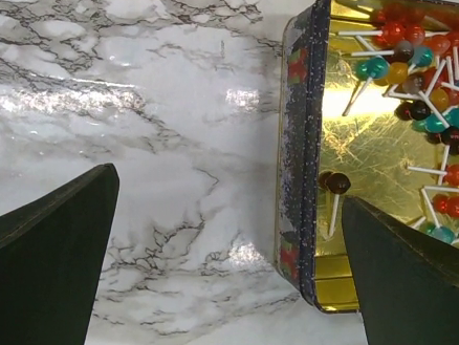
how far is the gold tin at 368,145 away from the gripper tips

About 15.4 centimeters

